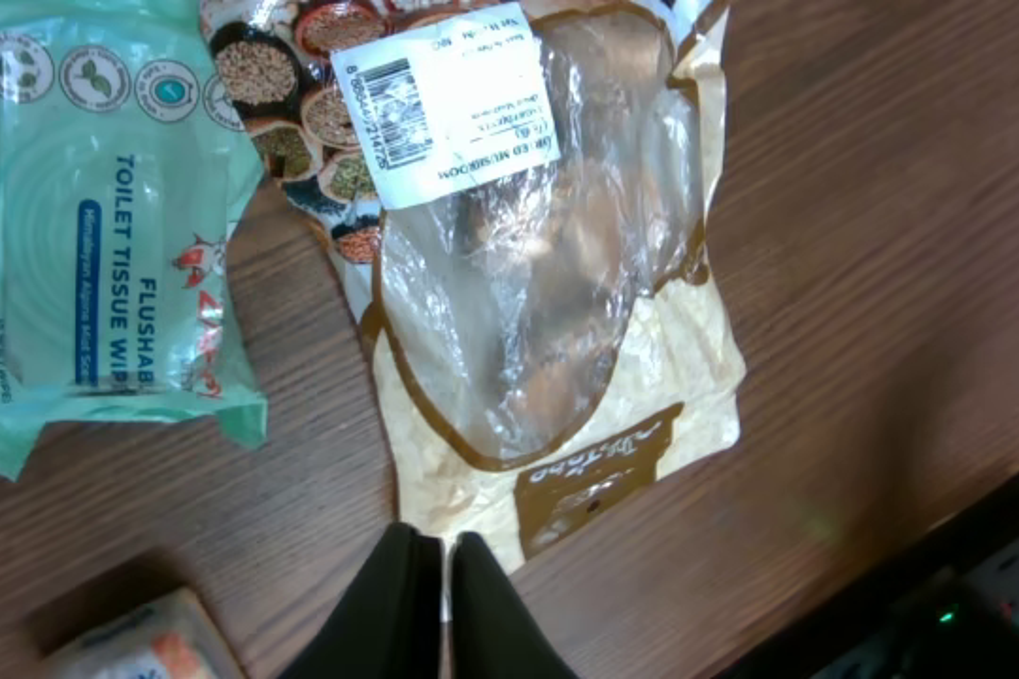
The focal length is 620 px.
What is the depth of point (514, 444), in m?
0.206
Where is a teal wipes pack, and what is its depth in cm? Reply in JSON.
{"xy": [125, 166], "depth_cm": 14.2}
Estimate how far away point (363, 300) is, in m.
0.184
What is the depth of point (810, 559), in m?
0.327
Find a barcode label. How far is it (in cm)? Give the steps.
Location: (389, 82)
Edges: (386, 64), (410, 163)
Size in pixels = √((410 − 386)² + (163 − 64)²) = 102 px
Real size ≈ 2.3 cm
Depth = focal length × real size ÷ size in pixels = 620 × 2.3 ÷ 102 = 14.0 cm
